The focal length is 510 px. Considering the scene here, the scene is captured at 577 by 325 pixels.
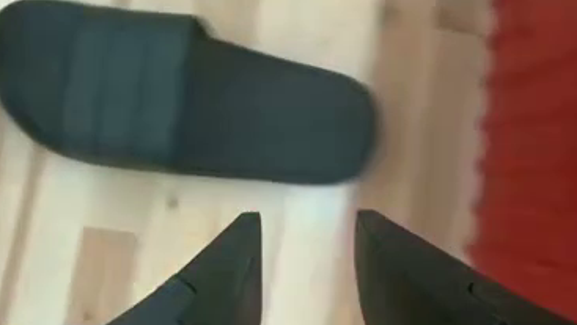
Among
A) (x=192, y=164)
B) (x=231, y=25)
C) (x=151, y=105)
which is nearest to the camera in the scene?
(x=151, y=105)

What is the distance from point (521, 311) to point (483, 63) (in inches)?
14.33

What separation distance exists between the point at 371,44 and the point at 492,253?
170 millimetres

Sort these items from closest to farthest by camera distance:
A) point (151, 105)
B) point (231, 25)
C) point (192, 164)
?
point (151, 105) → point (192, 164) → point (231, 25)

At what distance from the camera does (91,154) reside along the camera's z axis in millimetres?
303

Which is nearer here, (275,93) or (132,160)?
(132,160)

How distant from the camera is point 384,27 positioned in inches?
15.06

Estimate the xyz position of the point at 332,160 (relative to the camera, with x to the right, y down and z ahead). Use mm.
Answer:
(29, -1, 339)

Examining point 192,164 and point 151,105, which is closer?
point 151,105

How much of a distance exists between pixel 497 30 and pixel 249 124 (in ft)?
0.67

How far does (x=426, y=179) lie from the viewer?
15.13 inches

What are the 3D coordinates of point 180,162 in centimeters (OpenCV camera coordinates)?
(-6.8, 0.0, 31.7)

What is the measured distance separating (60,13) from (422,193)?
27.9 centimetres

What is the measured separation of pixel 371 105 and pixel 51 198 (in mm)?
223

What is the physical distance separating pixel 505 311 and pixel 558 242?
257mm

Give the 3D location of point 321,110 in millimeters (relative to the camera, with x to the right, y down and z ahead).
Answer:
(21, -35, 339)

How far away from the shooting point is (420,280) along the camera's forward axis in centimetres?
7.5

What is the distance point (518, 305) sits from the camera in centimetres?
6.8

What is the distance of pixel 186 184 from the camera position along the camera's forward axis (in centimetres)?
35.1

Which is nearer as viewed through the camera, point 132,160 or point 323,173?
point 132,160

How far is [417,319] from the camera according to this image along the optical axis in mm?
75

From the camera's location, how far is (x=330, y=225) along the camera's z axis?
1.212 feet

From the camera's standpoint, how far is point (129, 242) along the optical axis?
1.124 feet
